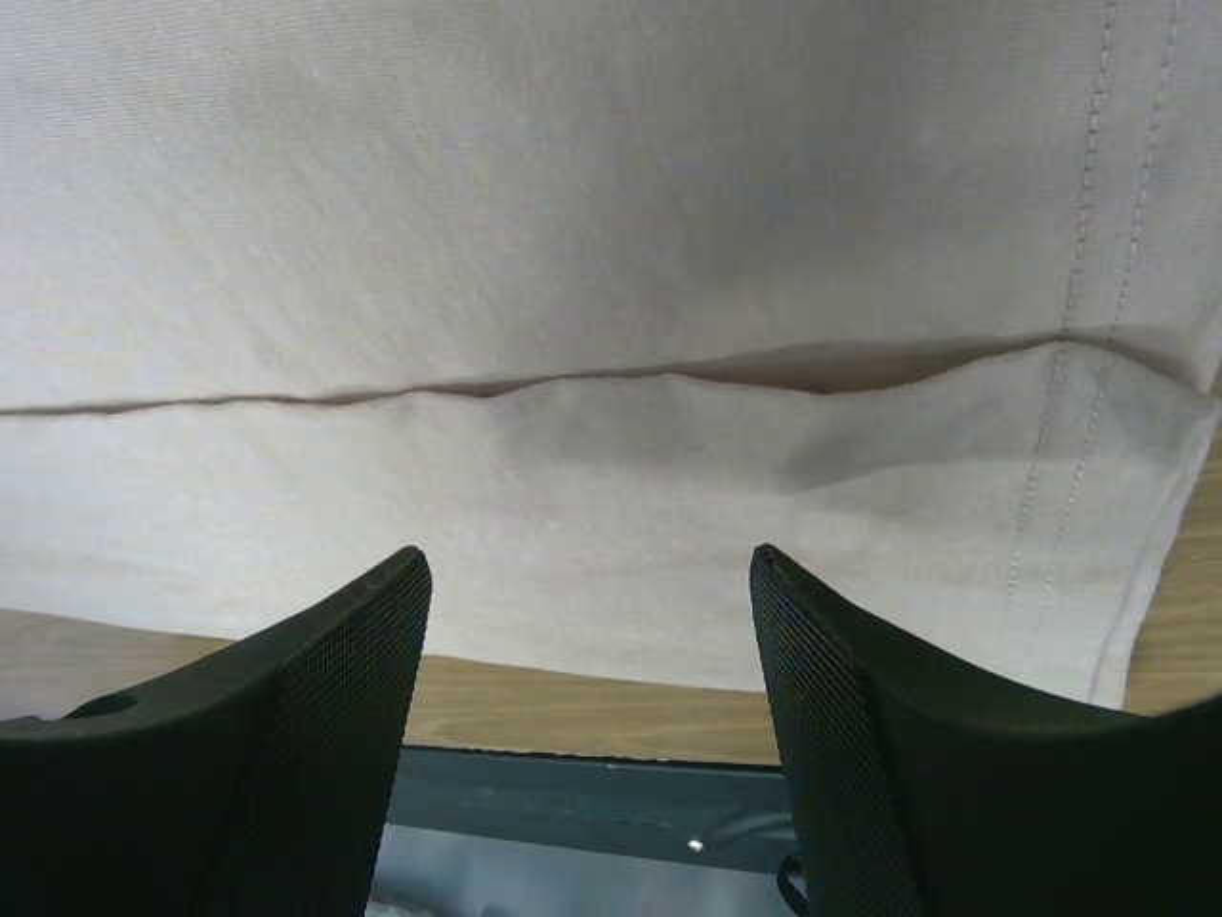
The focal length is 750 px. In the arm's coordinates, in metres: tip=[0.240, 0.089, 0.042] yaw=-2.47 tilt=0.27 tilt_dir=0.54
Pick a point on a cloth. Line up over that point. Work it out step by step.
Cloth: pixel (587, 516)
Spot straight below the gripper: (623, 455)
Offset right in the picture: about -0.010 m
Offset up in the picture: about -0.027 m
Picture right, in the arm's axes = (cos(yaw), sin(yaw)) = (cos(-2.47), sin(-2.47)) = (-0.783, -0.622)
Picture up, in the arm's axes = (-sin(yaw), cos(yaw)) = (0.622, -0.783)
Move = offset right * picture right + offset up * picture up = -0.010 * (-0.783, -0.622) + (-0.027) * (0.622, -0.783) = (-0.009, 0.027) m
New position = tip + move = (0.240, 0.089) + (-0.009, 0.027) = (0.231, 0.116) m
Distance to move = sqrt((-0.009)^2 + 0.027^2) = 0.028 m
Lined up before the move (within 0.02 m)? 0.028 >= 0.02, so no
